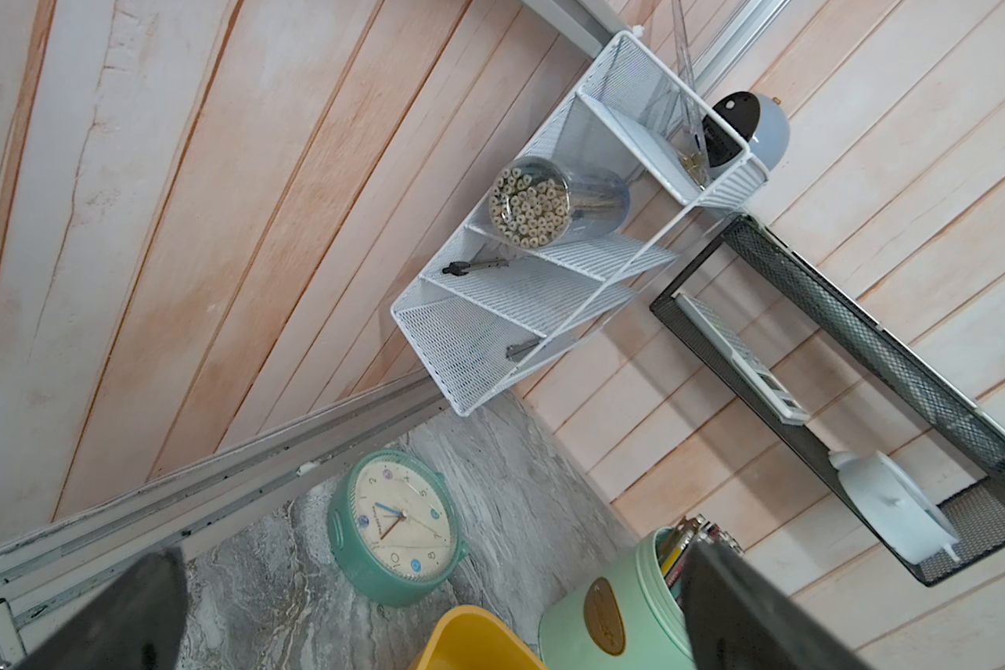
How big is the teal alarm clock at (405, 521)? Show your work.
True size ≈ 12.5 cm
Opposite edges: (332, 554), (451, 502)
Apparent size = sqrt((451 - 332)^2 + (554 - 502)^2) = 130 px
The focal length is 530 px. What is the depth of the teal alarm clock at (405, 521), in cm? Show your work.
Depth = focal length * true size / apparent size = 530 * 12.5 / 130 = 51.0 cm
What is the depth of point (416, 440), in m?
0.601
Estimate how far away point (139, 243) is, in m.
0.278
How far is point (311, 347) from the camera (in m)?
0.495
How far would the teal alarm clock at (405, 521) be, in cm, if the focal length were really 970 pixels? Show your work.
Depth = focal length * true size / apparent size = 970 * 12.5 / 130 = 93.3 cm
